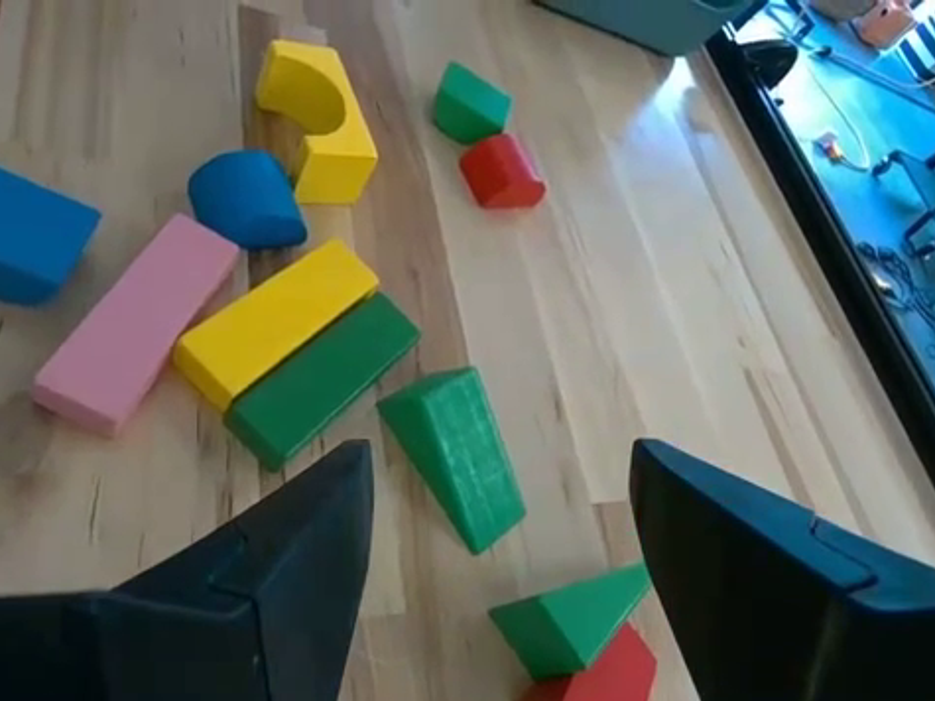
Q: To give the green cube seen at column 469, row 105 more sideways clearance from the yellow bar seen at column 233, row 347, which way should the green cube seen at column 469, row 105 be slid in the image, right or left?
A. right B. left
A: A.
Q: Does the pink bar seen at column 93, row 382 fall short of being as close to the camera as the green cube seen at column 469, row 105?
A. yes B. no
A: B.
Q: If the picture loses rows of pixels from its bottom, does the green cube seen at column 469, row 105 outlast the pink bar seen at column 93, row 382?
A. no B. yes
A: B.
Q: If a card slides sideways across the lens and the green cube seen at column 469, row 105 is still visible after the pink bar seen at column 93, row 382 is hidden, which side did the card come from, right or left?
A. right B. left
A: B.
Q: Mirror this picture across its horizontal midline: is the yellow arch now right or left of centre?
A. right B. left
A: B.
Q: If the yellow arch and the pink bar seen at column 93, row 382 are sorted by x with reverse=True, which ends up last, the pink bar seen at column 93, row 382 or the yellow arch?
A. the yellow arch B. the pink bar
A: B.
